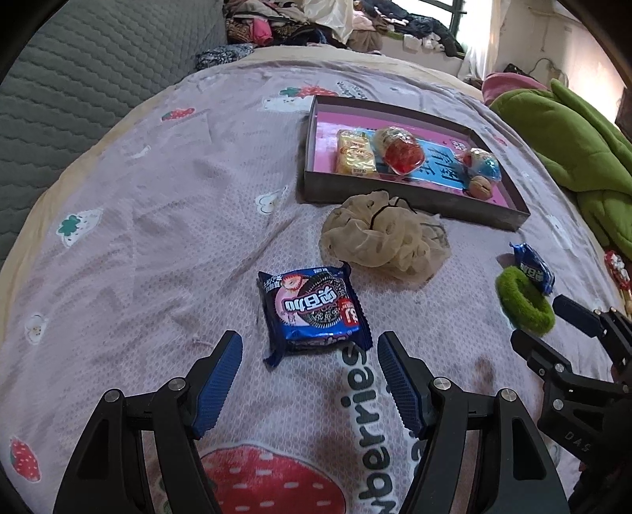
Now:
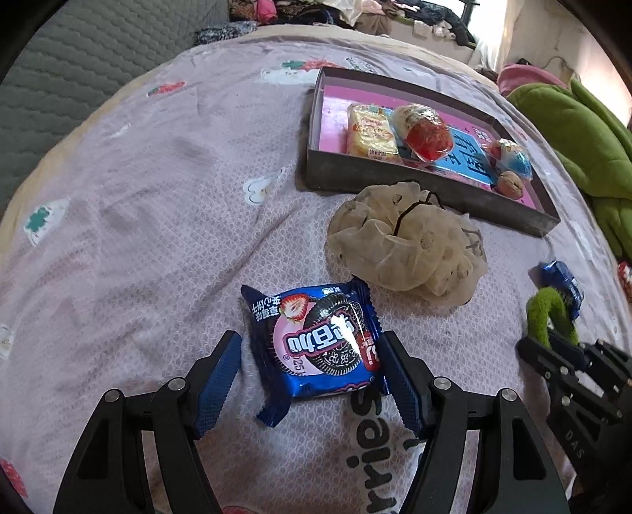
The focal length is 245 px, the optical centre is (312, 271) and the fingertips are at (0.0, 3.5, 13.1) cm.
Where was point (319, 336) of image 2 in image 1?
[309, 301]
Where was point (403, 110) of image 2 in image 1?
[381, 133]
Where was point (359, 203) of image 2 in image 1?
[344, 209]
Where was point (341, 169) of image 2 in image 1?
[331, 185]
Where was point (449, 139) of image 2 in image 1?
[421, 154]
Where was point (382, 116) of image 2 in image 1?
[365, 139]
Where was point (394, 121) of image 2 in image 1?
[374, 142]
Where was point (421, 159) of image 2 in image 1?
[397, 172]
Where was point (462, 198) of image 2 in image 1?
[431, 202]
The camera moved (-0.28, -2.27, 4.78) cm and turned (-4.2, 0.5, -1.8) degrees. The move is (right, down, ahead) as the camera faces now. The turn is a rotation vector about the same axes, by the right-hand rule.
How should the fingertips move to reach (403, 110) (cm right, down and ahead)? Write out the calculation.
Same point in image 1: (381, 133)
Lens distortion: too large to triangulate
Depth by eye ≈ 18.2 cm
Right of the camera ≈ 8.6 cm
Down from the camera ≈ -15.1 cm
From the fingertips = (right, down, depth) − fingertips = (8.6, -15.1, 18.2) − (0.0, 3.5, 13.1) = (8.6, -18.6, 5.1) cm
If I closed now, would that point be between the fingertips? no
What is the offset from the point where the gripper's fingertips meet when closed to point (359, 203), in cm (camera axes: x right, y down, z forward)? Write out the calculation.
Same point in image 1: (344, 209)
Lens distortion: too large to triangulate
Depth by eye ≈ 14.2 cm
Right of the camera ≈ 2.9 cm
Down from the camera ≈ -4.1 cm
From the fingertips = (right, down, depth) − fingertips = (2.9, -4.1, 14.2) − (0.0, 3.5, 13.1) = (2.9, -7.6, 1.1) cm
If I closed now, would that point be between the fingertips? no
